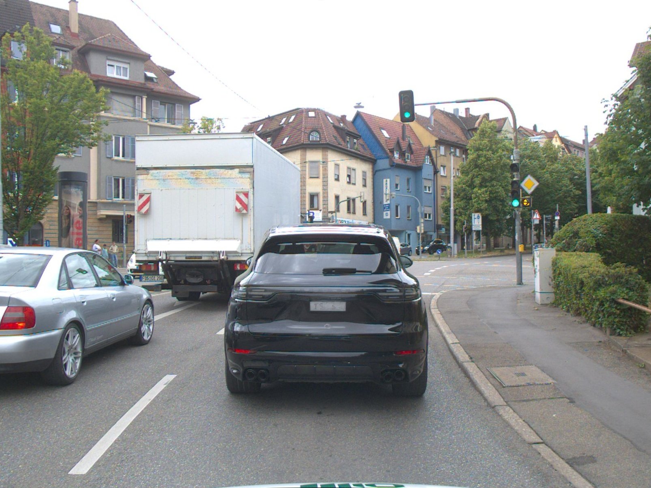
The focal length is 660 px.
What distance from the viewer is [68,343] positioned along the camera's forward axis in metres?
6.70

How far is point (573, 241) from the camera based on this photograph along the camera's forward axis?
15795mm

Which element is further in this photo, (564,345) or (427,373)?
(564,345)

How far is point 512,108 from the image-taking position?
20.1 m

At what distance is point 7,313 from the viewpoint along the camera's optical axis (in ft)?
19.8

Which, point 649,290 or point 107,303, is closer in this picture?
point 107,303

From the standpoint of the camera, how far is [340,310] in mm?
5733

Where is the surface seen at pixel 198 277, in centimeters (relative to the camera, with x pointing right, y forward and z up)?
(-261, 1353, -66)

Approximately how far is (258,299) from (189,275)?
8.04 metres

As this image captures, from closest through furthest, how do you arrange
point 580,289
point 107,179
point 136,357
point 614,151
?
point 136,357 < point 580,289 < point 614,151 < point 107,179

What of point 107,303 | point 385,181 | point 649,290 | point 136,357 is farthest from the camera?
point 385,181

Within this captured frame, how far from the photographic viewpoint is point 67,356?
6.76 metres

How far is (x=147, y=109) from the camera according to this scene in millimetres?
55307

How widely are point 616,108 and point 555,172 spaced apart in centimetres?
5678

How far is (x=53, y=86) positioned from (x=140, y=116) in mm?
27683

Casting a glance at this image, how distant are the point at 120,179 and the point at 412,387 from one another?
50.5m

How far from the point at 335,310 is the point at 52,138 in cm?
2830

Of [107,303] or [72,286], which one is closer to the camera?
[72,286]

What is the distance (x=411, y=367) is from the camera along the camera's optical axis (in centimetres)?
579

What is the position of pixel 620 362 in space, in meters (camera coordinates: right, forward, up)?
(3.29, 7.38, -1.26)

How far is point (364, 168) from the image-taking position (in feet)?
254

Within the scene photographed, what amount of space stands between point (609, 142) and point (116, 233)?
158 ft

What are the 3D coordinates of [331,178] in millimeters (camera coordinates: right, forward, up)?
(693, 70331, 6668)
